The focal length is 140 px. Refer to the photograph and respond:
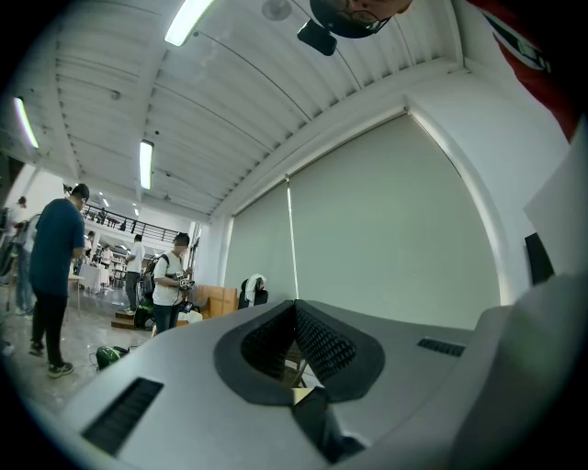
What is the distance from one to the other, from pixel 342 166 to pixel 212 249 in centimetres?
300.9

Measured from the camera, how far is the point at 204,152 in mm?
1785

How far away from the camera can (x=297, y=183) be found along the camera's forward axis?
198.7 centimetres

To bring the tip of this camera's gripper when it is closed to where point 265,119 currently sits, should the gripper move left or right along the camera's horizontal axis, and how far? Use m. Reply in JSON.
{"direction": "left", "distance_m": 0.380}

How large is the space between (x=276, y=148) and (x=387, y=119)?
156.7 cm

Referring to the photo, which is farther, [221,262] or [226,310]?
[221,262]

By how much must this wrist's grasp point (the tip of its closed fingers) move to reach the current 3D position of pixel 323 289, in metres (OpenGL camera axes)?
(0.288, -0.511, -1.230)

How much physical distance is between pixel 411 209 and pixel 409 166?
465 millimetres

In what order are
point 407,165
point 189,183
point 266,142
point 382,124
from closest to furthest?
point 407,165 < point 382,124 < point 266,142 < point 189,183

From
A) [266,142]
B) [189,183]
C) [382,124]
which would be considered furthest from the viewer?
[189,183]

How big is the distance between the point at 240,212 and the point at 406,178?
286.9 cm

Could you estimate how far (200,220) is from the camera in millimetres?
3193

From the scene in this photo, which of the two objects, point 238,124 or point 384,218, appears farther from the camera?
point 238,124

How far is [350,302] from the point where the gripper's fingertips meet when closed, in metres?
1.279

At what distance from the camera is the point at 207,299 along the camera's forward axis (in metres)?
2.270

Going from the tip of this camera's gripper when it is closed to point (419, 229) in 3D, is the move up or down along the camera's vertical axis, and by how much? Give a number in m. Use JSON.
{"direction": "up", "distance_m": 0.098}

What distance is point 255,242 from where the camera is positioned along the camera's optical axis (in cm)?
224.6

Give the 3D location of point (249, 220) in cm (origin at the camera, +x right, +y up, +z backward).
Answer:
(-85.7, 25.9, -254.0)

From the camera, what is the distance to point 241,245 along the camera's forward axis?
2.498 metres

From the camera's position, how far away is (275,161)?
1.983 m

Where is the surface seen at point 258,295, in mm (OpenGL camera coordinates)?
(-390, -658, -1402)

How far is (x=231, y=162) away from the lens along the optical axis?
6.712 feet

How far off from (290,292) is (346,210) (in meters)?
1.136

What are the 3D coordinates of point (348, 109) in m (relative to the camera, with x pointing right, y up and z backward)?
(0.663, 1.542, -1.301)

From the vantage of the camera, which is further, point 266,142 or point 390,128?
point 266,142

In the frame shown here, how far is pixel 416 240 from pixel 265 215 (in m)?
2.056

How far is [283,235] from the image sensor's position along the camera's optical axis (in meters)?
1.903
